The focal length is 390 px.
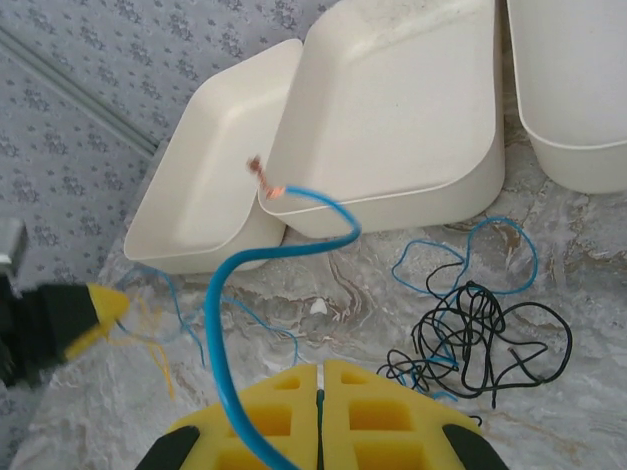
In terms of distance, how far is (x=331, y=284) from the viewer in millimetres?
422

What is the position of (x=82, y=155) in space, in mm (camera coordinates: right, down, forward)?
(-483, -166, 812)

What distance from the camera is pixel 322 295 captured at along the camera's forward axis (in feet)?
1.382

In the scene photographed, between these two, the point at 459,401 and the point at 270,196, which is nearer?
the point at 459,401

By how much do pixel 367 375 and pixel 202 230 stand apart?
1.837 ft

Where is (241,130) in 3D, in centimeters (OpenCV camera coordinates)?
(-12.8, -18.5, 69.3)

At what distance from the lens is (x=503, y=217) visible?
0.349m

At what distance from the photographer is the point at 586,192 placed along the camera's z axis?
31.2cm

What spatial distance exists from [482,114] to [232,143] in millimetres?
427

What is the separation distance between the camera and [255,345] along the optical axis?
1.445 ft

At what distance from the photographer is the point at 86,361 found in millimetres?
622

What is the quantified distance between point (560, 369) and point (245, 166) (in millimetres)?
500

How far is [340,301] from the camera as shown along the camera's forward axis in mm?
405

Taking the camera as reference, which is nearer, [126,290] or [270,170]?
[270,170]

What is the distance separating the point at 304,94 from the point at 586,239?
14.78 inches

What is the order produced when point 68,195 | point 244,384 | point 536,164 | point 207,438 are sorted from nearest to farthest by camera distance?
point 207,438, point 536,164, point 244,384, point 68,195

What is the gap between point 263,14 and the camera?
60.2 cm
